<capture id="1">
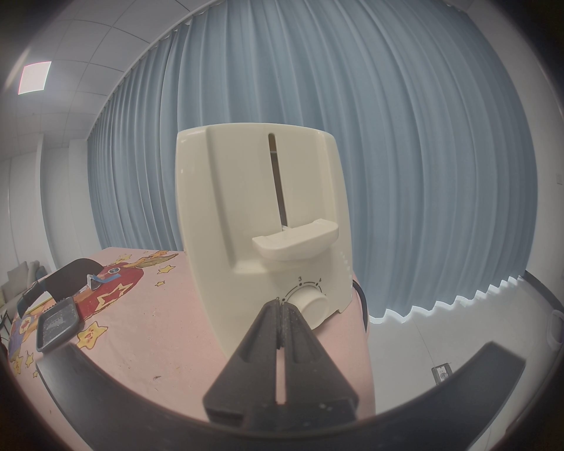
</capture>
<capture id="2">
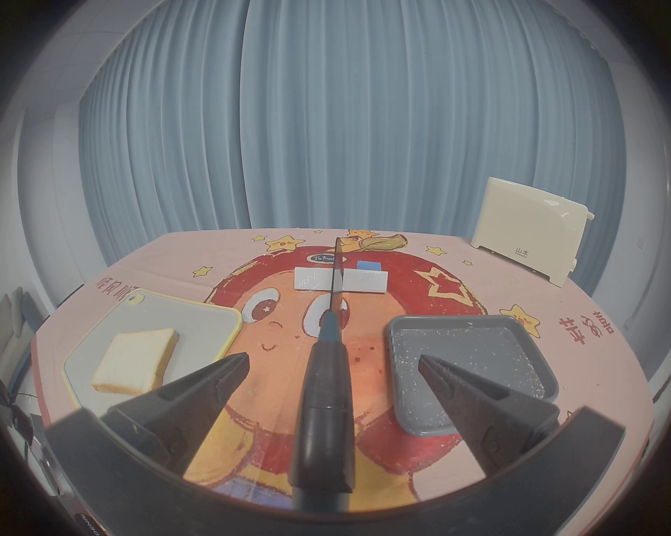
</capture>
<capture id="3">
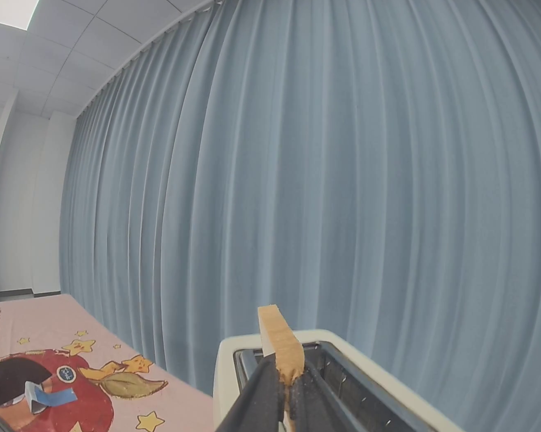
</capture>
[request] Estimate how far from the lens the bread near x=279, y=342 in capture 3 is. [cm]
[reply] 9.0
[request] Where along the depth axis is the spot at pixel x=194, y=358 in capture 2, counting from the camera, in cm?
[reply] 12.8
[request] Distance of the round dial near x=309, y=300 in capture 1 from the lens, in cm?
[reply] 8.8
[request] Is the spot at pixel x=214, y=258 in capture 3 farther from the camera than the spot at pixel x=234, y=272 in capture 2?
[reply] yes
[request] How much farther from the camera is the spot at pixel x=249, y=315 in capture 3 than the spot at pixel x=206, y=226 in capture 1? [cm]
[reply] 73.7
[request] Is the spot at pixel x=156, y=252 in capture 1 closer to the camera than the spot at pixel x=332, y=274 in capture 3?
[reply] yes
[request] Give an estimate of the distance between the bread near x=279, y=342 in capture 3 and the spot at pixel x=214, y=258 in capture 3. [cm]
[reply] 92.4
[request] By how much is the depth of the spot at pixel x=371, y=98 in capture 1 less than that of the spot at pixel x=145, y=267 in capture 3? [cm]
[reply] 59.7
